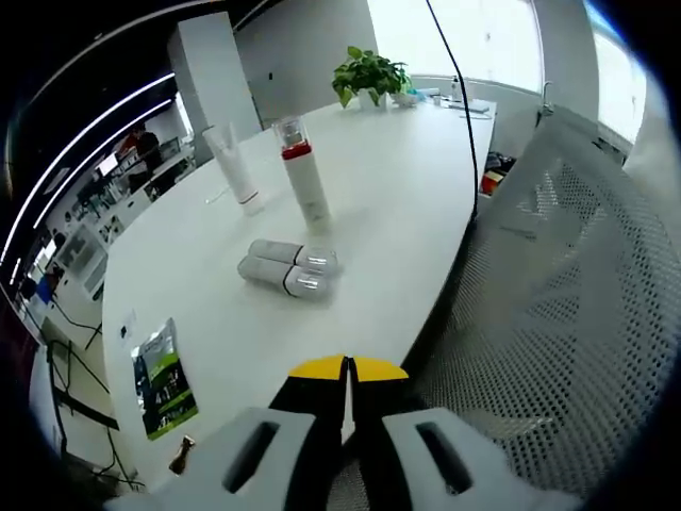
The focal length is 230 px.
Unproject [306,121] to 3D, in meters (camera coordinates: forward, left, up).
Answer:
(0.986, 0.191, 0.680)

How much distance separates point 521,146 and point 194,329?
7.867ft

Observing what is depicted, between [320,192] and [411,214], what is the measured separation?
0.436ft

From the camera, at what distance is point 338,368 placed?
0.093 m

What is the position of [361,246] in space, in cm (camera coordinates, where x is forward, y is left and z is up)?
(28.5, -2.1, 1.2)

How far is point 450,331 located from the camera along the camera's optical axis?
189mm

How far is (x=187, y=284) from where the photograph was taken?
29.7 centimetres

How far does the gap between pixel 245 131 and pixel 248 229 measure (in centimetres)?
287.2

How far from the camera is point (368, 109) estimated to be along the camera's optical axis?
920mm

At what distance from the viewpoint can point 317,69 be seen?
2074mm

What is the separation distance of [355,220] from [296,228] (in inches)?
3.64

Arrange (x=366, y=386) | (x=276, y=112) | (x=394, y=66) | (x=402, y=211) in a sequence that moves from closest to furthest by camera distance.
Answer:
(x=366, y=386)
(x=402, y=211)
(x=394, y=66)
(x=276, y=112)

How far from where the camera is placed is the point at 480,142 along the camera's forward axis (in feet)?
1.631

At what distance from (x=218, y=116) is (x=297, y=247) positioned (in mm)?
2889

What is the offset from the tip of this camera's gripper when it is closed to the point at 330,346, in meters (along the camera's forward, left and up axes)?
(0.076, 0.011, -0.035)

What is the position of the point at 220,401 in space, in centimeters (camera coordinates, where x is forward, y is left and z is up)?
(16.7, 12.6, -14.9)

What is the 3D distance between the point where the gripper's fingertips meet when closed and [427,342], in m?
0.111

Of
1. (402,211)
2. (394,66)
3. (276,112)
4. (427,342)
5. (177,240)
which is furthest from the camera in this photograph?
(276,112)

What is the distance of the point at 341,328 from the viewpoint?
8.34 inches

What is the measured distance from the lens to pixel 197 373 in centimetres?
19.1

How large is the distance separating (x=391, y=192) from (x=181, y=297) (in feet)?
1.265

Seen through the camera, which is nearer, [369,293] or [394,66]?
[369,293]

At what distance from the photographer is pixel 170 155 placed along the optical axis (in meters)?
2.495

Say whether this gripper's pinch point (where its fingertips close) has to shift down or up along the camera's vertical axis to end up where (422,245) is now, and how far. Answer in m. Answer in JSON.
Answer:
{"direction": "up", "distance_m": 0.063}

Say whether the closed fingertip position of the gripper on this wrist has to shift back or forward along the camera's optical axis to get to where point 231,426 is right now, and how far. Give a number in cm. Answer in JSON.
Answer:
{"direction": "back", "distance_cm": 7.7}

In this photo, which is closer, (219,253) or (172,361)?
(172,361)

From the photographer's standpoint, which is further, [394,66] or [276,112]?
[276,112]
